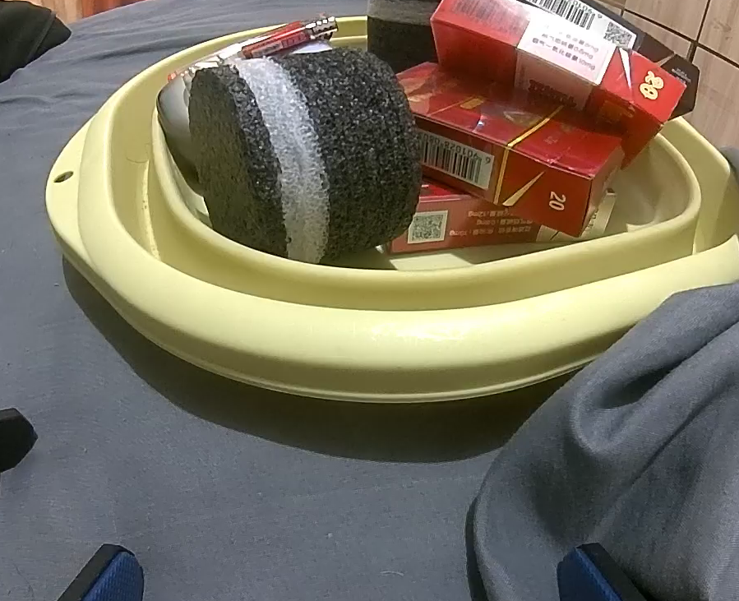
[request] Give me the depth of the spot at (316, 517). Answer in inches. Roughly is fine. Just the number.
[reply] 5
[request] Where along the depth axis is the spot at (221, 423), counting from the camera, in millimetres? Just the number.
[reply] 144
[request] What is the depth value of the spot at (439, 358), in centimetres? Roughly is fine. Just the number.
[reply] 11
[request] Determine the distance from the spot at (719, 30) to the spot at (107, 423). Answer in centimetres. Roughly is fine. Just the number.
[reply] 180
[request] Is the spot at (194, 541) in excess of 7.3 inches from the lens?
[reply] No
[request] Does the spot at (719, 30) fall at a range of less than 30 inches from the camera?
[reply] No
